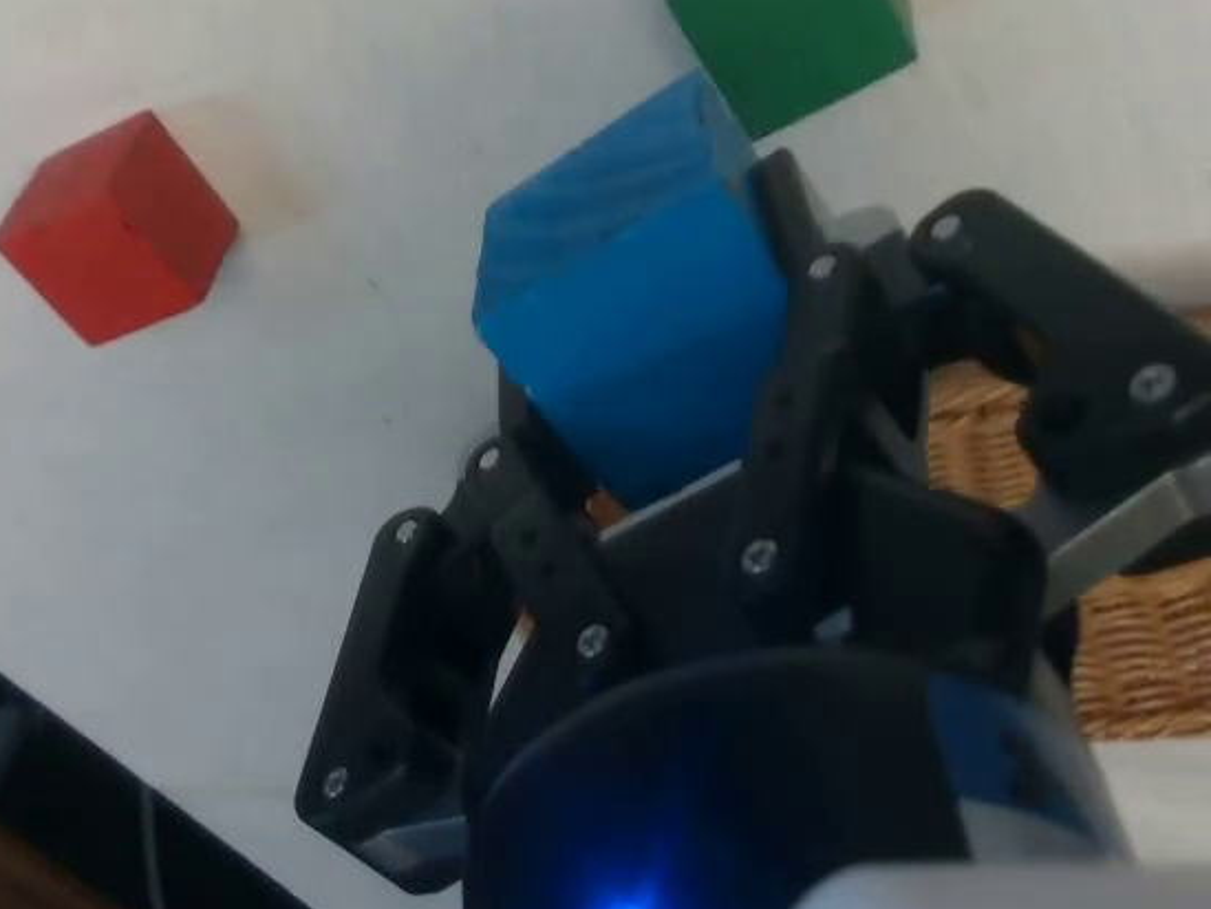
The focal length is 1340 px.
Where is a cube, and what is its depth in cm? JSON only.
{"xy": [120, 232], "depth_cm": 42.3}
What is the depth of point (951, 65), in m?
0.405
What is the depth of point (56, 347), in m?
0.531
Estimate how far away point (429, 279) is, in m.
0.484
